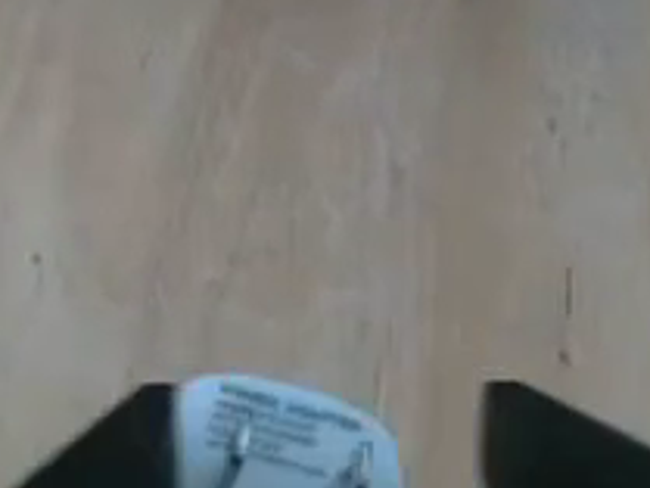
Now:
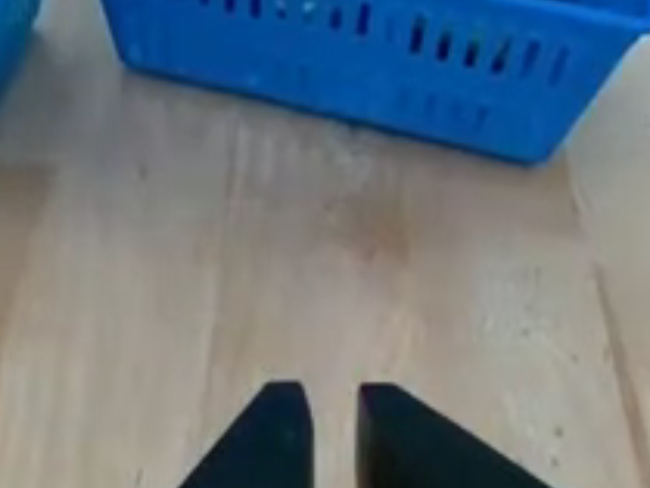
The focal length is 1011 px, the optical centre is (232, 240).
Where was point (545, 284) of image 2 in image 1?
out of view
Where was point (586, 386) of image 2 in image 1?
[632, 62]
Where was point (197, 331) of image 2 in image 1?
out of view
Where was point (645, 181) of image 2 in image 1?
out of view
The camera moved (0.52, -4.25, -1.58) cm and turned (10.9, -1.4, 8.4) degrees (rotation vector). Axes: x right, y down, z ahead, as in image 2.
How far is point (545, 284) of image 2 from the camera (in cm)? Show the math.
Match in image 1: out of view, so can't triangulate
Estimated depth ≈ 24.7 cm
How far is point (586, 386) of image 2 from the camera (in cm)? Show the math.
Match in image 1: (632, 62)
Lens distortion: small
Without the rotation = (632, 62) rotated by (-10.9, 1.4, -8.4) degrees = (636, 197)
Disparity in y = 197 − 386 = -189 px
Pixels from centre = 197 − 240 = -43 px
Depth = (focal length × move down − pixels from centre × move ahead) ÷ disparity = (1011 × (-4.25) − (-43) × (-1.58)) ÷ (-189) = (-4296.75 − 67.94) ÷ (-189) = -4364.69 ÷ (-189) = 23.1 cm
